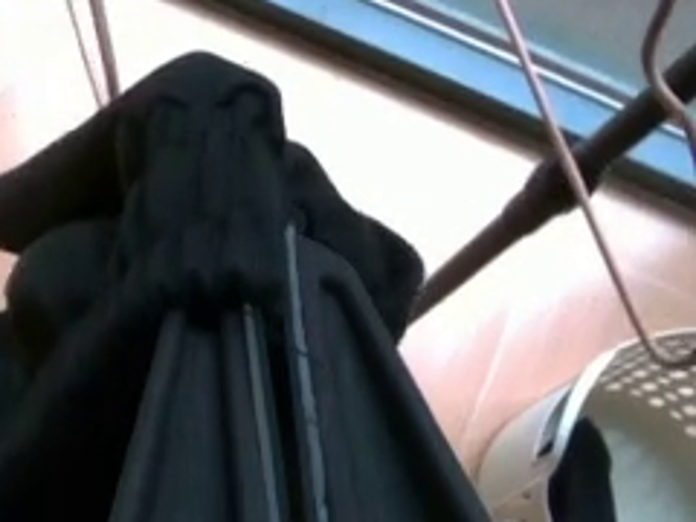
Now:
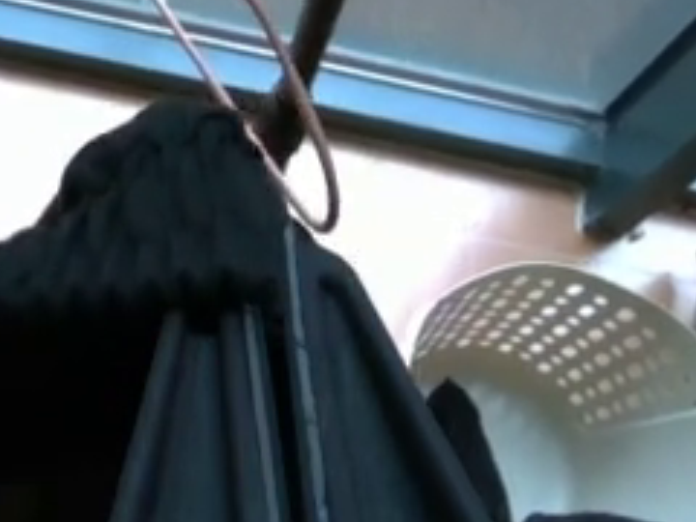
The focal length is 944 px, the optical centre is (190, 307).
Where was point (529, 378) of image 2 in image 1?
[673, 438]
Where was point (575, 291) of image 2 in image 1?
out of view
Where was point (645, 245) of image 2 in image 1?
out of view
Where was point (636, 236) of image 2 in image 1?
out of view
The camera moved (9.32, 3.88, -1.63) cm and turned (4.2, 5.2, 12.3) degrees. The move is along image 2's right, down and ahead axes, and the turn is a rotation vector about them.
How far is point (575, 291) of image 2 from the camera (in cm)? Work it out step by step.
In image 1: out of view, so can't triangulate
Depth by eye ~ 117.2 cm
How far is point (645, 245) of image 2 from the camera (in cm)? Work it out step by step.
In image 1: out of view, so can't triangulate
Depth by eye ~ 153.2 cm
